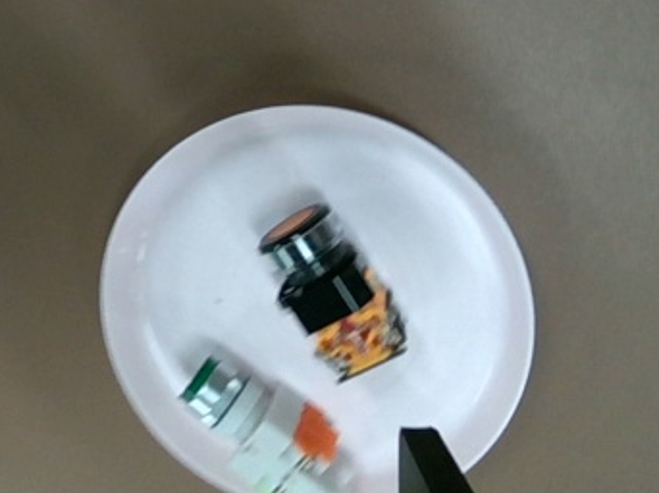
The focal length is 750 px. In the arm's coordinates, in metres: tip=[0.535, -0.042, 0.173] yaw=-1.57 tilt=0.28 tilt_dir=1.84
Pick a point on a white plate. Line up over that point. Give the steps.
White plate: pixel (187, 287)
Where the gripper would land: (291, 254)
Offset right in the image ≈ -0.053 m
Offset up in the image ≈ -0.028 m
Image right, in the arm's axes = (cos(yaw), sin(yaw)) = (cos(-1.57), sin(-1.57)) = (0.001, -1.000)
Image up, in the arm's axes = (-sin(yaw), cos(yaw)) = (1.000, 0.001)
Move = offset right × image right + offset up × image up = -0.053 × (0.001, -1.000) + (-0.028) × (1.000, 0.001) = (-0.028, 0.053) m
Target = tip + move = (0.535, -0.042) + (-0.028, 0.053) = (0.507, 0.011) m
Length of the move = √((-0.028)² + 0.053²) = 0.060 m
Already lined up (within 0.02 m)? 0.060 ≥ 0.02, so no
